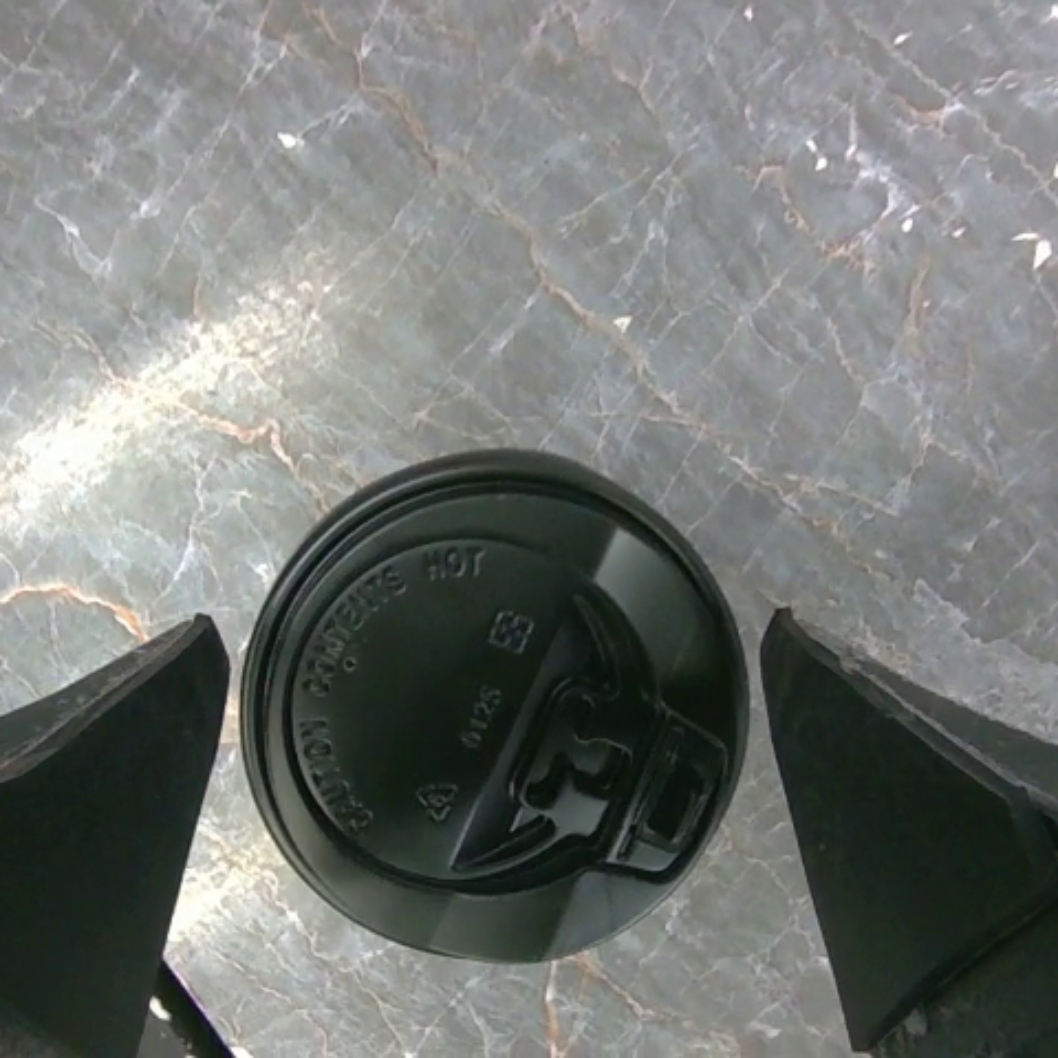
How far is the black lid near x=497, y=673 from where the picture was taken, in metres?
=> 0.152 metres
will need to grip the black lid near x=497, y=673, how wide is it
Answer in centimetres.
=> 8.2 centimetres
